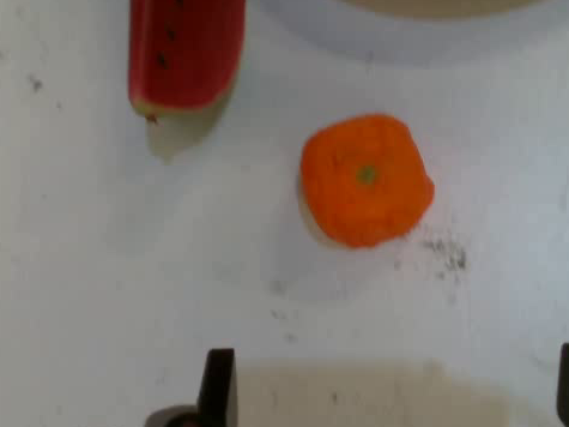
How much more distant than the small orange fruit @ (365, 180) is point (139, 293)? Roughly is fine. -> 5 centimetres.
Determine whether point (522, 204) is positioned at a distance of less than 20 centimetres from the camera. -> No.
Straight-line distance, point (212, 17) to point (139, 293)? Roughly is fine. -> 15 centimetres.
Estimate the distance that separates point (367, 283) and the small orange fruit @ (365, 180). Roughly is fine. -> 6 centimetres.
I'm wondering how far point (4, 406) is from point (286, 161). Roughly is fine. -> 20 centimetres.
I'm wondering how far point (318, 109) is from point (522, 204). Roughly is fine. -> 11 centimetres.
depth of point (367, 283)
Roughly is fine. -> 36 centimetres.
